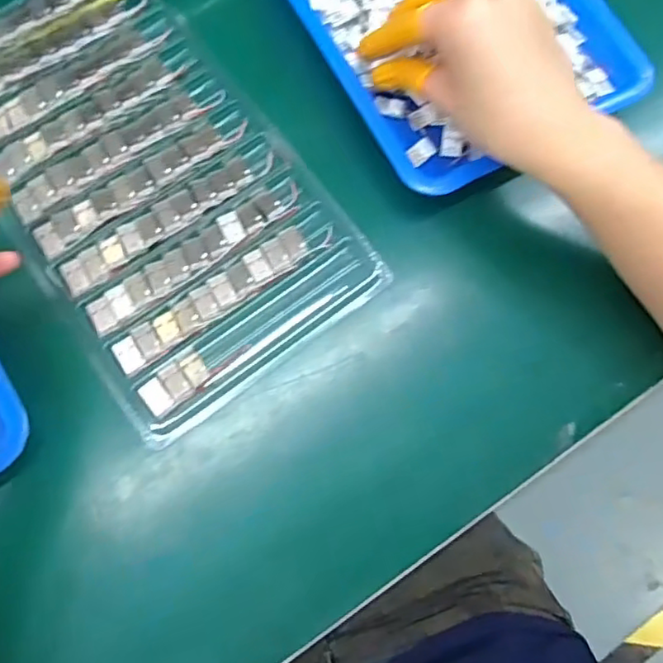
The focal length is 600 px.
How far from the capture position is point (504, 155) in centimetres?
31.0

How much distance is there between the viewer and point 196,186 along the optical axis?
0.348 m

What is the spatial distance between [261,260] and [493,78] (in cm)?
15.2

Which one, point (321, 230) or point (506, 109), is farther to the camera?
point (321, 230)

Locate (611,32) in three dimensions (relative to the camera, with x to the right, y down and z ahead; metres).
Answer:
(0.172, -0.185, 0.376)

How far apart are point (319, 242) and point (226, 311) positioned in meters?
0.067

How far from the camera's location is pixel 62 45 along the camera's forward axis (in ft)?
1.191

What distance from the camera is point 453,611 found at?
1.467 ft

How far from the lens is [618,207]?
29.6 cm

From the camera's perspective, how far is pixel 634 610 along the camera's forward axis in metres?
1.067

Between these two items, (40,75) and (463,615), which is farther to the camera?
(463,615)

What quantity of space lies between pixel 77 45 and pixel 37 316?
0.175 m

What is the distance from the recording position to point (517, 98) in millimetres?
291

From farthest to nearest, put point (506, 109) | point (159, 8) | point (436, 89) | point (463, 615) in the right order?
point (463, 615)
point (159, 8)
point (436, 89)
point (506, 109)

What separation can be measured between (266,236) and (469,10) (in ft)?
0.508

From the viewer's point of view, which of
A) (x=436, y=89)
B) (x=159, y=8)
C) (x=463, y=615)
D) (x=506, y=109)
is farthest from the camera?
(x=463, y=615)

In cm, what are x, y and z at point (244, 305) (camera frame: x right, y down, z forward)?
(-4.9, -1.5, 33.7)

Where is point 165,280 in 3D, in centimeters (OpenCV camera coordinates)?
(-9.4, -2.9, 33.5)

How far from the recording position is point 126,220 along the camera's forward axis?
13.39 inches

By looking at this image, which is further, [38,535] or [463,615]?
[463,615]

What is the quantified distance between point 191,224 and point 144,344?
0.075 meters

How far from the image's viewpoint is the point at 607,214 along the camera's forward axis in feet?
0.988
